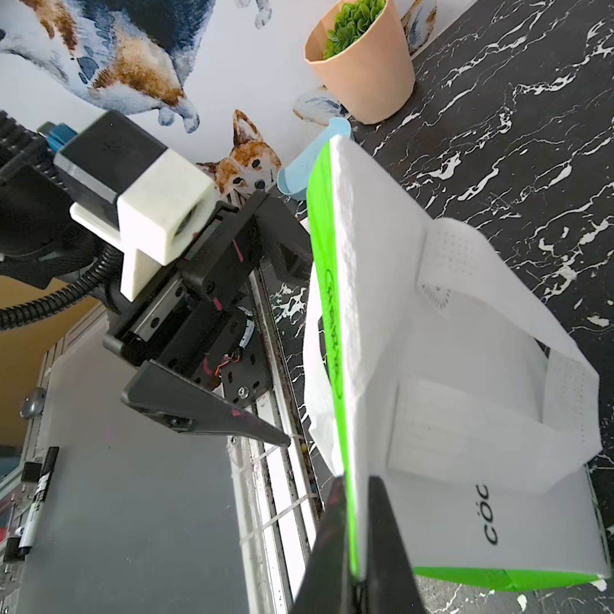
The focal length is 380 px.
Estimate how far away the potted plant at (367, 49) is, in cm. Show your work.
True size ≈ 16.7 cm
Endpoints: (333, 6), (407, 99)
Size in pixels = √((407 − 333)² + (99 − 6)²) = 119 px
Depth = focal length × true size ÷ size in pixels = 380 × 16.7 ÷ 119 = 53.3 cm
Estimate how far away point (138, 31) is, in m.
0.520
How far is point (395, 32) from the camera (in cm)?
48.4
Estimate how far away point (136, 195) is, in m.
0.128
